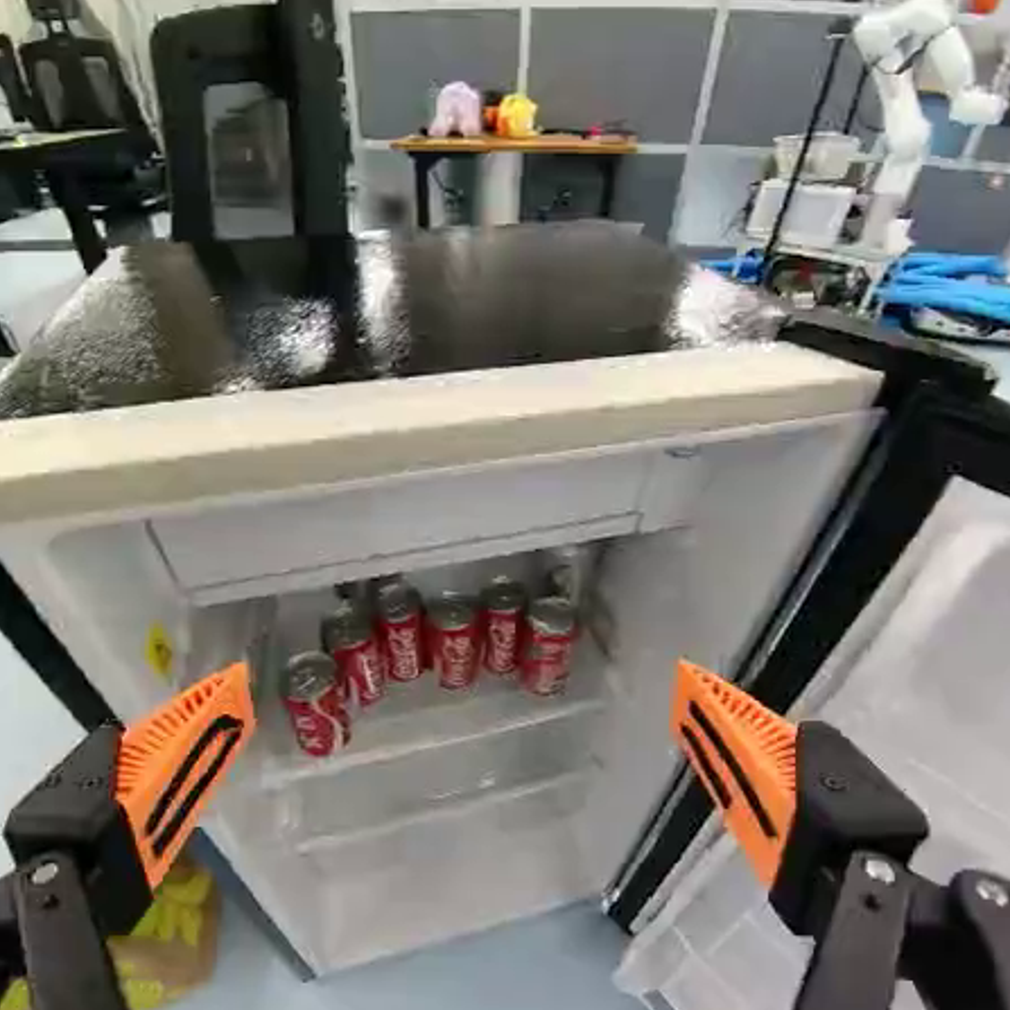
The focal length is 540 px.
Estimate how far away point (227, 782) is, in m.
0.422
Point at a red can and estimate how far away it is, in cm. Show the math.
Location: (310, 674)
Edge pixels: (289, 711), (341, 697)
Apparent size = sqrt((341 - 289)^2 + (711 - 697)^2) = 54 px
Actual size ≈ 4.7 cm
Depth = focal length * actual size / apparent size = 540 * 4.7 / 54 = 47.0 cm
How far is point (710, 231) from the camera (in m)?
2.811
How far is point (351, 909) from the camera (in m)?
0.760
